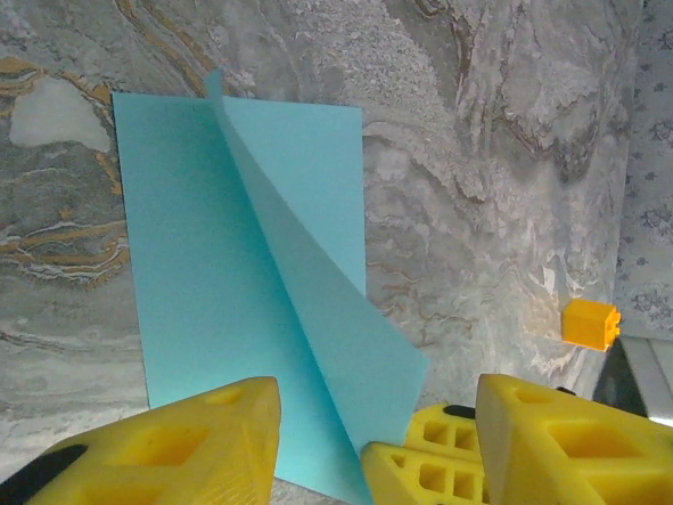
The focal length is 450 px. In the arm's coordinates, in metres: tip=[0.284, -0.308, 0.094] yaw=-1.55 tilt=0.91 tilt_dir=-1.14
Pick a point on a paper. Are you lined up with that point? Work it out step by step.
Paper: pixel (248, 266)
Spot straight below the gripper: (191, 322)
Gap right in the image ≈ 0.020 m
Gap up in the image ≈ 0.017 m
Image right, in the arm's axes = (cos(yaw), sin(yaw)) = (cos(-1.55), sin(-1.55)) = (0.021, -1.000)
Image up, in the arm's axes = (-sin(yaw), cos(yaw)) = (1.000, 0.021)
Move = gap right × image right + gap up × image up = 0.020 × (0.021, -1.000) + 0.017 × (1.000, 0.021) = (0.017, -0.020) m
Target = tip + move = (0.284, -0.308) + (0.017, -0.020) = (0.301, -0.328) m
Length of the move = √(0.017² + (-0.020)²) = 0.026 m
Lined up (within 0.02 m)? 0.026 ≥ 0.02, so no
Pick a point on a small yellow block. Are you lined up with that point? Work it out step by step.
Small yellow block: pixel (588, 322)
Spot straight below the gripper: (191, 322)
Gap right in the image ≈ 0.357 m
Gap up in the image ≈ -0.085 m
Image right, in the arm's axes = (cos(yaw), sin(yaw)) = (cos(-1.55), sin(-1.55)) = (0.021, -1.000)
Image up, in the arm's axes = (-sin(yaw), cos(yaw)) = (1.000, 0.021)
Move = gap right × image right + gap up × image up = 0.357 × (0.021, -1.000) + (-0.085) × (1.000, 0.021) = (-0.078, -0.359) m
Target = tip + move = (0.284, -0.308) + (-0.078, -0.359) = (0.206, -0.667) m
Length of the move = √((-0.078)² + (-0.359)²) = 0.367 m
Lined up (within 0.02 m)? 0.367 ≥ 0.02, so no
